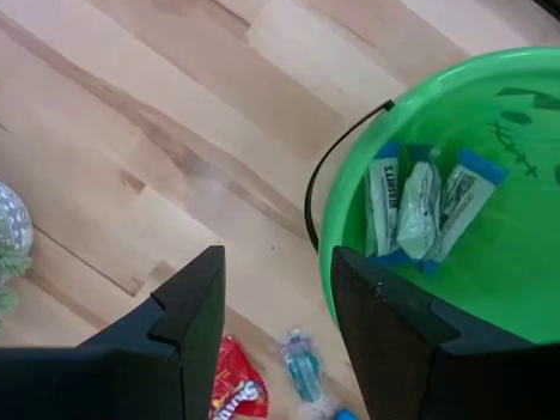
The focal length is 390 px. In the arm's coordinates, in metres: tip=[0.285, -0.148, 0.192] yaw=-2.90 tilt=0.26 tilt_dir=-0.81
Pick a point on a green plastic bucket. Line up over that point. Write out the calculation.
Green plastic bucket: pixel (534, 107)
Where the gripper would land: (299, 192)
Gap right in the image ≈ 0.119 m
Gap up in the image ≈ 0.055 m
Image right, in the arm's axes = (cos(yaw), sin(yaw)) = (cos(-2.90), sin(-2.90)) = (-0.971, -0.239)
Image up, in the arm's axes = (-sin(yaw), cos(yaw)) = (0.239, -0.971)
Move = gap right × image right + gap up × image up = 0.119 × (-0.971, -0.239) + 0.055 × (0.239, -0.971) = (-0.102, -0.082) m
New position = tip + move = (0.285, -0.148) + (-0.102, -0.082) = (0.183, -0.230) m
Distance to move = √((-0.102)² + (-0.082)²) = 0.131 m
Already lined up (within 0.02 m)? 0.131 ≥ 0.02, so no
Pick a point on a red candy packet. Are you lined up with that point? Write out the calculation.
Red candy packet: pixel (238, 397)
Where the gripper would land: (299, 192)
Gap right in the image ≈ -0.045 m
Gap up in the image ≈ -0.168 m
Image right, in the arm's axes = (cos(yaw), sin(yaw)) = (cos(-2.90), sin(-2.90)) = (-0.971, -0.239)
Image up, in the arm's axes = (-sin(yaw), cos(yaw)) = (0.239, -0.971)
Move = gap right × image right + gap up × image up = -0.045 × (-0.971, -0.239) + (-0.168) × (0.239, -0.971) = (0.004, 0.174) m
New position = tip + move = (0.285, -0.148) + (0.004, 0.174) = (0.289, 0.026) m
Distance to move = √(0.004² + 0.174²) = 0.174 m
Lined up (within 0.02 m)? 0.174 ≥ 0.02, so no
